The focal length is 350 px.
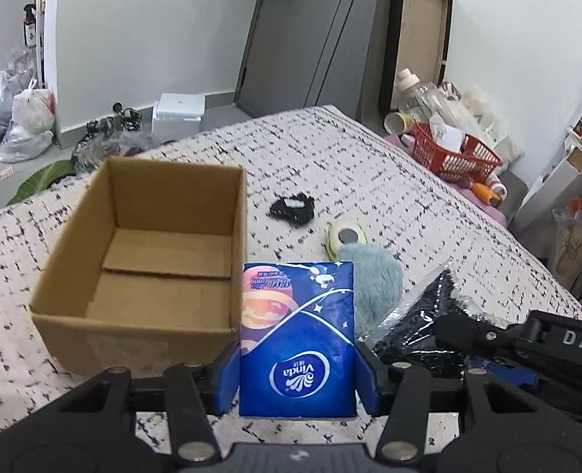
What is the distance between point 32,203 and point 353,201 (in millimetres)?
461

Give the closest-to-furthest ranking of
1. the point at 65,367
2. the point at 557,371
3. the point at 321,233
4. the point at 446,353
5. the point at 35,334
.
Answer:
the point at 557,371 < the point at 446,353 < the point at 65,367 < the point at 35,334 < the point at 321,233

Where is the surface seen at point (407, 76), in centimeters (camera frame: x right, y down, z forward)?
(28.7, -40.6, 77.2)

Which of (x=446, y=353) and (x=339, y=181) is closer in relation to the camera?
(x=446, y=353)

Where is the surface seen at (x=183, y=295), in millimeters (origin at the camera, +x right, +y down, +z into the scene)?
(-108, 58, 335)

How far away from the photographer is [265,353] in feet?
0.421

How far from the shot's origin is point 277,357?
5.01 inches

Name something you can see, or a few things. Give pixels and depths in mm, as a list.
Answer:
- blue Vinda tissue pack (297, 338): 130 mm
- patterned bedspread (395, 180): 587 mm
- red basket (456, 152): 693 mm
- black hair clip (293, 208): 454 mm

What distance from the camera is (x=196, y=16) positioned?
1.241m

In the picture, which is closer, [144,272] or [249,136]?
[144,272]

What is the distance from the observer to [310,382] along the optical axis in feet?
0.404

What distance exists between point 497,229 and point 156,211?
571 mm

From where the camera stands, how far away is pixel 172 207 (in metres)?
0.371

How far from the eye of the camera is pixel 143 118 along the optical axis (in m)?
1.330

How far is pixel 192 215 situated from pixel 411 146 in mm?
629

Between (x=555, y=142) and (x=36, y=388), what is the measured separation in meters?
1.263

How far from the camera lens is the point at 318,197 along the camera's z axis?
510 mm

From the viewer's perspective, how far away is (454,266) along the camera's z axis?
1.524ft
